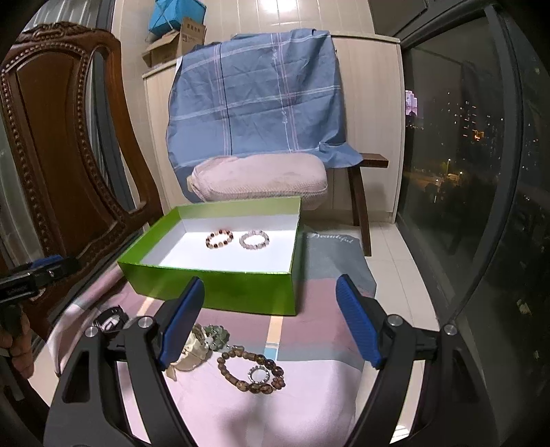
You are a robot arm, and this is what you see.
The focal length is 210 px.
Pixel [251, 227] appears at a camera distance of 428 mm.
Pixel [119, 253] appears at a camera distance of 338 mm.
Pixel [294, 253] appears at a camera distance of 243 mm.
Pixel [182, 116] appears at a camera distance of 991 mm.
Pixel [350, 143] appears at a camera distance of 994 mm.
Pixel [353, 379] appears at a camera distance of 168 mm.
